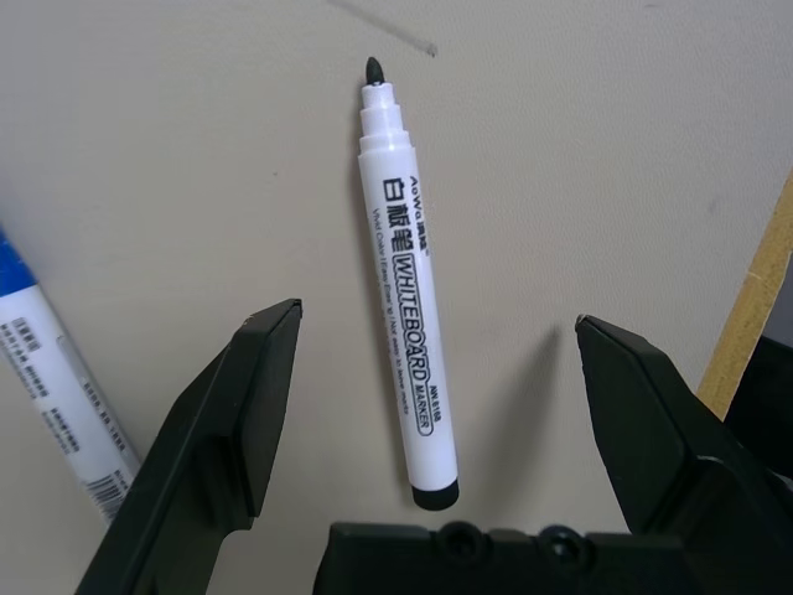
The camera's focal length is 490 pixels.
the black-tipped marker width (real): 1.4 cm.
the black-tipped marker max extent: 12.5 cm.
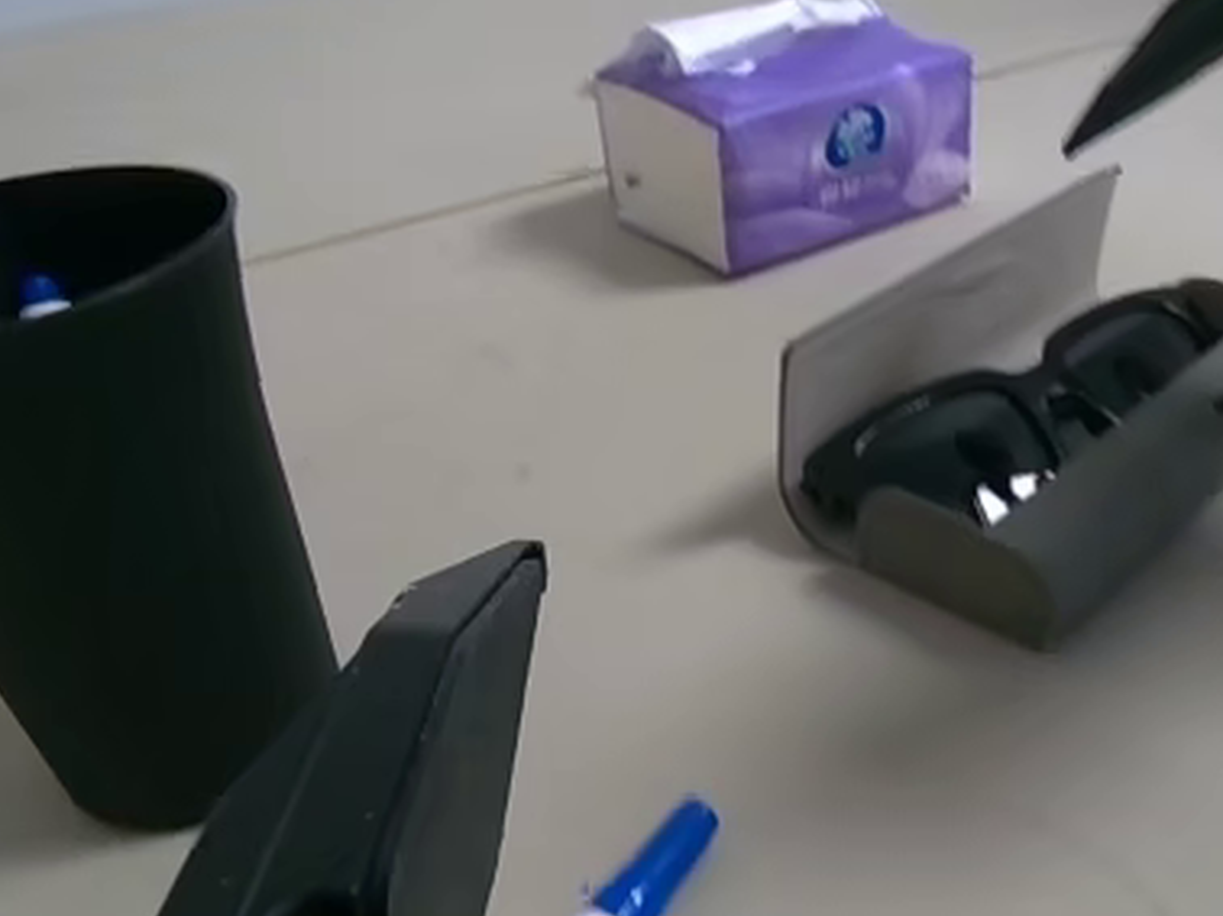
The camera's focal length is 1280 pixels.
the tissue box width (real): 10.0 cm.
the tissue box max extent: 15.1 cm.
